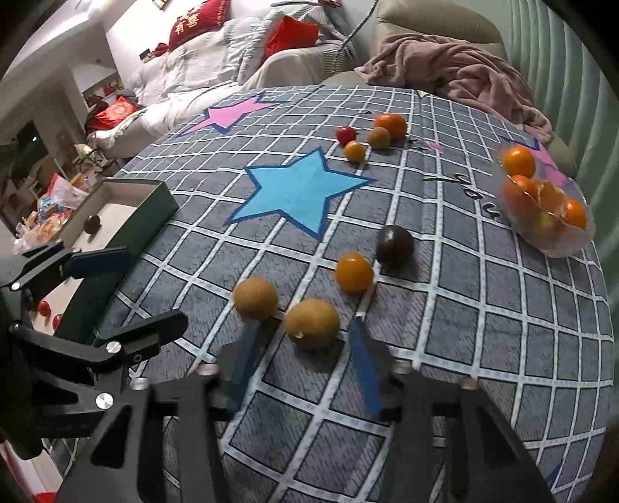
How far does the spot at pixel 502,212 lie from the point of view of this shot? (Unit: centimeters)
It's about 15.6 centimeters away.
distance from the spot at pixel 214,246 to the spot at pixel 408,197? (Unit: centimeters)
approx 16.3 centimeters
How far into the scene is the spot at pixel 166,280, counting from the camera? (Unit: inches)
I'd say 6.4 inches.
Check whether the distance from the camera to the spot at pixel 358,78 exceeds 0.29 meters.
yes
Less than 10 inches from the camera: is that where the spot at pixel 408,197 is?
yes
